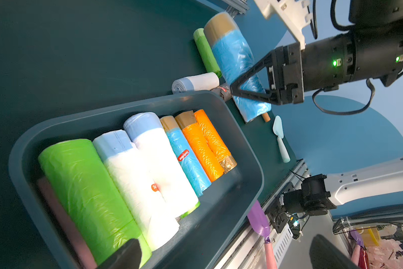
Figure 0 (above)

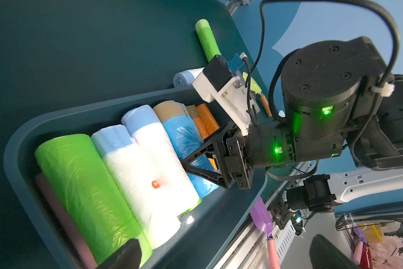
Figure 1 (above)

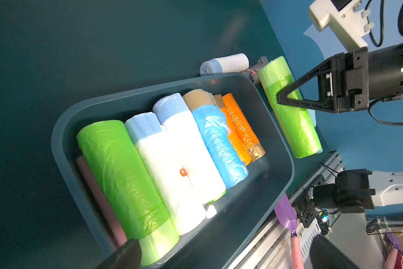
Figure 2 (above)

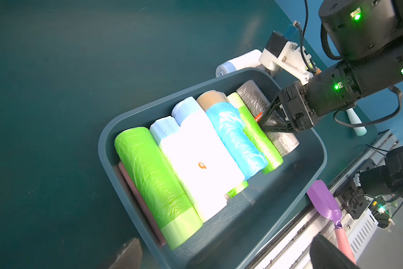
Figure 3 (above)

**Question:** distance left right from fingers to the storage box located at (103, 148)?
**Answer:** The lateral move that lines the hand up with the storage box located at (103, 148) is 15 cm to the left.

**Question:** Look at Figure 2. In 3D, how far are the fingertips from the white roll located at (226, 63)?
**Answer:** Distance from the fingertips to the white roll located at (226, 63): 37 cm.

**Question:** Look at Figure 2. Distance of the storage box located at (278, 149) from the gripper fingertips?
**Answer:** Measured at the fingertips, my distance to the storage box located at (278, 149) is 32 cm.

